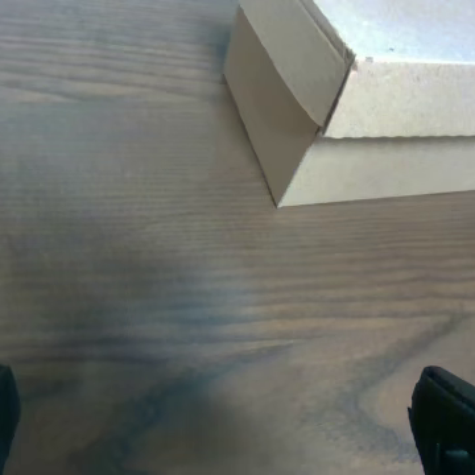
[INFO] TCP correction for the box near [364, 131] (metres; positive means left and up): (-0.07, 0.03)
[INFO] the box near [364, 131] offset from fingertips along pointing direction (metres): 0.14
